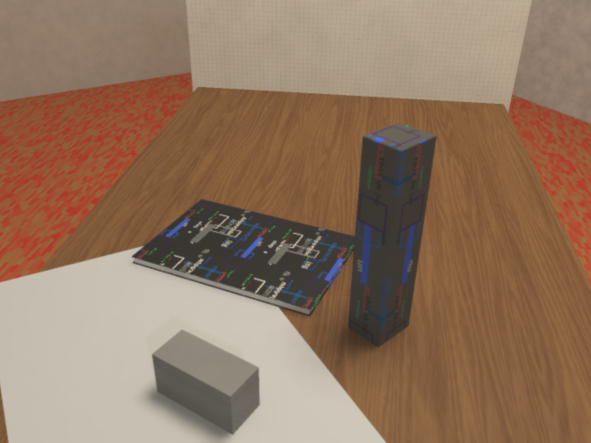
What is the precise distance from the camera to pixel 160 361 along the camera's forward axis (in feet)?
1.559

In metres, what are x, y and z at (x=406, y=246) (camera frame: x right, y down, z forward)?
(0.096, 0.022, 0.512)

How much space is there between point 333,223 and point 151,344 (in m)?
0.287

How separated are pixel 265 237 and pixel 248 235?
0.81 inches

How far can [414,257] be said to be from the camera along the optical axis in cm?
53.0

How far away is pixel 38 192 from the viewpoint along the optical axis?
7.788 feet

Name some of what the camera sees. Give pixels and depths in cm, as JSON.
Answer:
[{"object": "book", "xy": [250, 255], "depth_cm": 66.0}, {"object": "block", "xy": [207, 381], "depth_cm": 45.4}, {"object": "box", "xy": [389, 229], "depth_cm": 48.6}]

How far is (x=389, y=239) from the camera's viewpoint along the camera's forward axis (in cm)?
49.0

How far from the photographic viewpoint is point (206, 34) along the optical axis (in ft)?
3.714

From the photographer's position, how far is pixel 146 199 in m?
0.785

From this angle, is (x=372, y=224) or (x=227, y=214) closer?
(x=372, y=224)

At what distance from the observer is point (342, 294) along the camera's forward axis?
24.38 inches

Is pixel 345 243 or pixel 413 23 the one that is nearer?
pixel 345 243

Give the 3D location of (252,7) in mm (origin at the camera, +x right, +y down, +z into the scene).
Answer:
(-79, -395, 1095)

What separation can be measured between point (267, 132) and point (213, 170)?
165 mm

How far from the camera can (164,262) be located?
64.6 centimetres

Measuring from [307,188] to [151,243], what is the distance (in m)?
0.241
